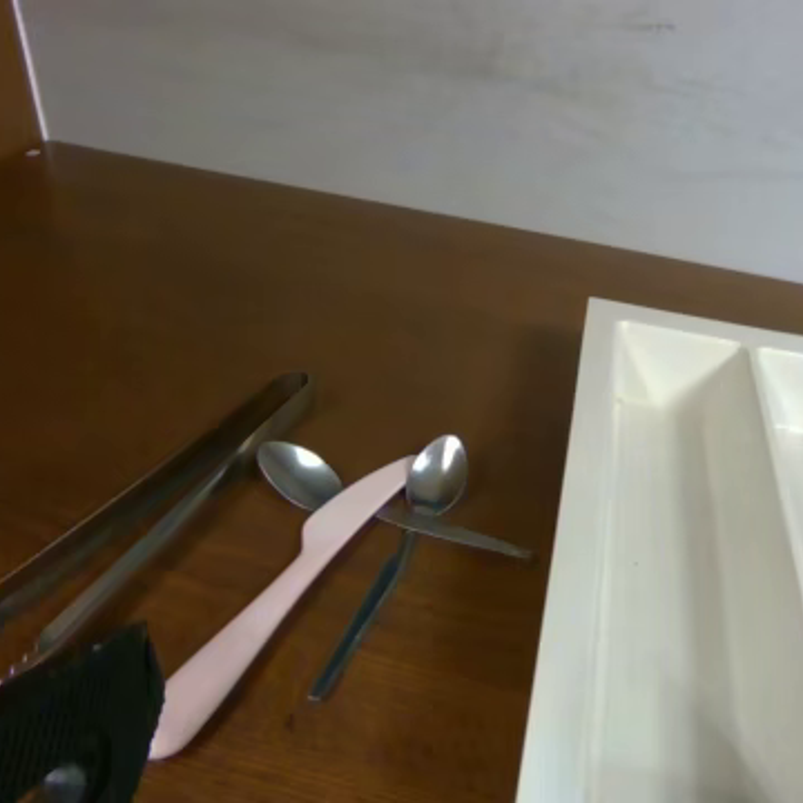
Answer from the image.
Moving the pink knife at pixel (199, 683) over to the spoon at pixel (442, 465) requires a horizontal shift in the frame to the right.
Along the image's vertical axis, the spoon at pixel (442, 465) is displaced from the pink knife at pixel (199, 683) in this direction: up.
